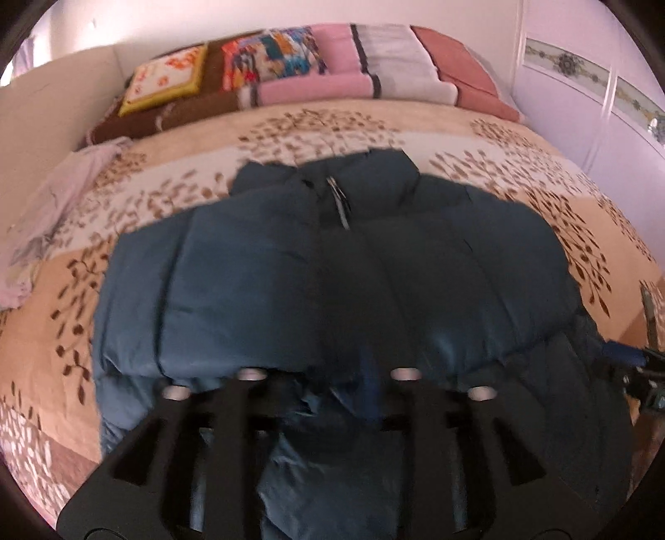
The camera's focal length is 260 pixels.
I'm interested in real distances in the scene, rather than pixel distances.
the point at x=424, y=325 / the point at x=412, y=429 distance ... 13.2 cm
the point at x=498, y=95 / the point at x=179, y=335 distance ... 143.1 cm
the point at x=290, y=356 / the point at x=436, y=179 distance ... 31.6 cm
